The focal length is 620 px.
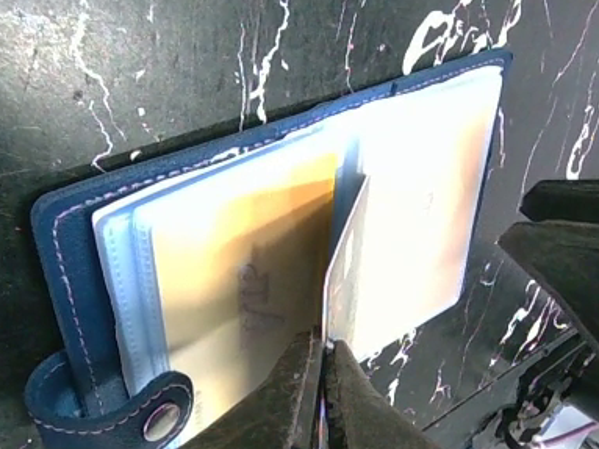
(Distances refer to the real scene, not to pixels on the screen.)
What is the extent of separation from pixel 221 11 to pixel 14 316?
0.247 ft

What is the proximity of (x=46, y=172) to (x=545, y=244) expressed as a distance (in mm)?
153

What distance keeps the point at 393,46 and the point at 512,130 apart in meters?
0.088

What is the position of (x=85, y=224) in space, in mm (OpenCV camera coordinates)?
(-42, 0, 123)

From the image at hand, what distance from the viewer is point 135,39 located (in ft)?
0.390

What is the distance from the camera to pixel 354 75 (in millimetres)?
163

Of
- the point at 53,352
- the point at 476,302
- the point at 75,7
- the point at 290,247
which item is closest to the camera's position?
the point at 75,7

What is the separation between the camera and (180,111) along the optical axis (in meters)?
0.133

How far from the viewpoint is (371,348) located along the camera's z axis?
221 millimetres

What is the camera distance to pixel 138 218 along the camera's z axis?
12.8 cm

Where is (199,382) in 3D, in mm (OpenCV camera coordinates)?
(-27, 42, 163)

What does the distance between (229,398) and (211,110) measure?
8.3 cm

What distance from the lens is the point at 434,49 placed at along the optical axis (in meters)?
0.180

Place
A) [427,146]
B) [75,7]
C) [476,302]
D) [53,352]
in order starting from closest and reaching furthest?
[75,7], [53,352], [427,146], [476,302]

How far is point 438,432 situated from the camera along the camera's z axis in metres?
0.345

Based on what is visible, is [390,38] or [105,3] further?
[390,38]

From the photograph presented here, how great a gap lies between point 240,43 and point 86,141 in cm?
3.9

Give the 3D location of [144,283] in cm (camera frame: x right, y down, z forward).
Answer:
(-3.4, 1.3, 13.5)

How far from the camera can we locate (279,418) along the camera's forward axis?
0.091 m

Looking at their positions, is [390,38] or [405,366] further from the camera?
[405,366]

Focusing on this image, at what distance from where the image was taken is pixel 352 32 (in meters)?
0.155

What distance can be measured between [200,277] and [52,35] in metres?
0.061

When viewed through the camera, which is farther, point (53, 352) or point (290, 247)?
point (290, 247)
